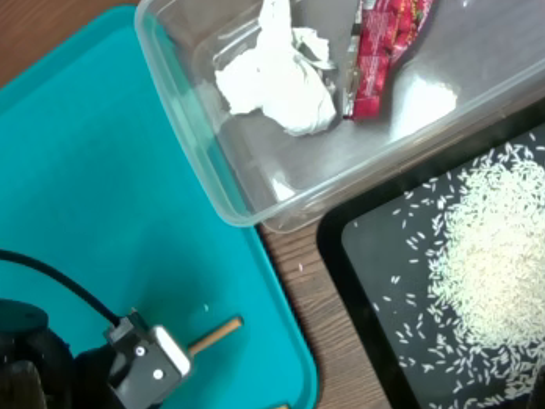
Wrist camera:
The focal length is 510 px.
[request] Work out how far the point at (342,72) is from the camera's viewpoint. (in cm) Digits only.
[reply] 40.7
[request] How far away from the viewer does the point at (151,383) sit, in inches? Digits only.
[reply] 13.7
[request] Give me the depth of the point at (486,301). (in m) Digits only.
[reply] 0.363
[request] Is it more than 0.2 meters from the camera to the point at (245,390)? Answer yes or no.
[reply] Yes.
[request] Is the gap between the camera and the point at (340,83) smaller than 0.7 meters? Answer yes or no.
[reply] Yes.
